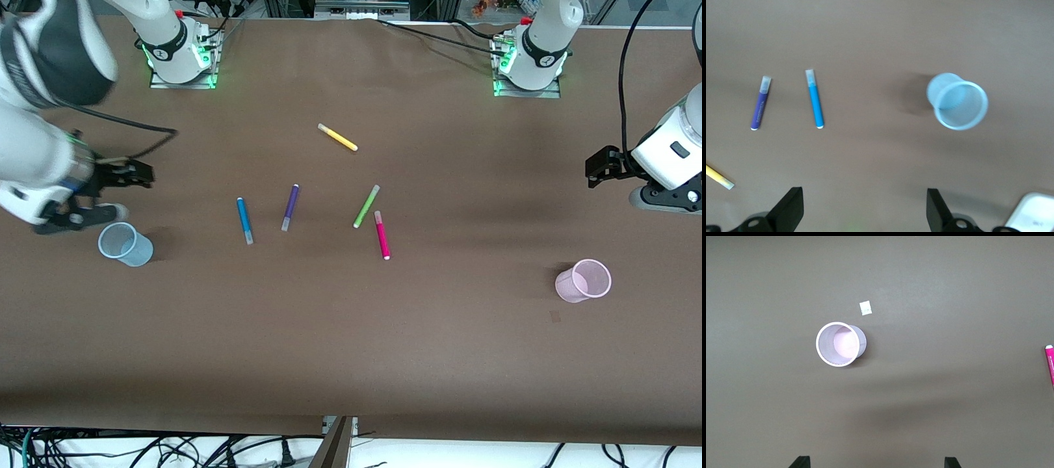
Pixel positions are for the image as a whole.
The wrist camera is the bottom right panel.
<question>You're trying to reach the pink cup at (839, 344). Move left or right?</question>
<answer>left</answer>
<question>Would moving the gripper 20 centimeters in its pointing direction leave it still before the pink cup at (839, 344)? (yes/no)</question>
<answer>yes</answer>
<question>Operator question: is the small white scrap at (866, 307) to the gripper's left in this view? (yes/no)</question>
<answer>yes</answer>
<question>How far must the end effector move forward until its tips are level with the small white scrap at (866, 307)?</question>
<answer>39.2 centimeters</answer>
